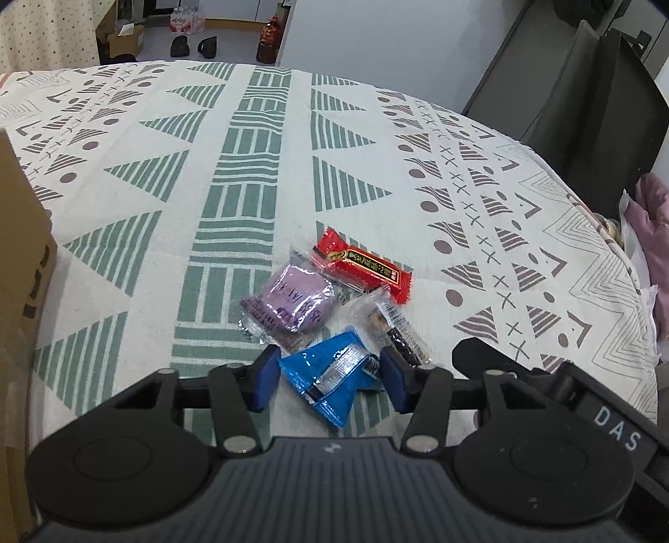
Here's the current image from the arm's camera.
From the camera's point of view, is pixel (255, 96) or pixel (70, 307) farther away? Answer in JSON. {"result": "pixel (255, 96)"}
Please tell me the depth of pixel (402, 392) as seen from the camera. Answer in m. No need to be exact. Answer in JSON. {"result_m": 0.10}
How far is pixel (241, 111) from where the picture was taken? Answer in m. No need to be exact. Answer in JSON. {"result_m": 0.28}
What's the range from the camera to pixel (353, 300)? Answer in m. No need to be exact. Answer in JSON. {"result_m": 0.19}
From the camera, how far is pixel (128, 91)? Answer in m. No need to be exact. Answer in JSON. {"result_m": 0.27}
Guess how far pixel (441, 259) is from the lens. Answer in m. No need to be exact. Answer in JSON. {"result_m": 0.23}
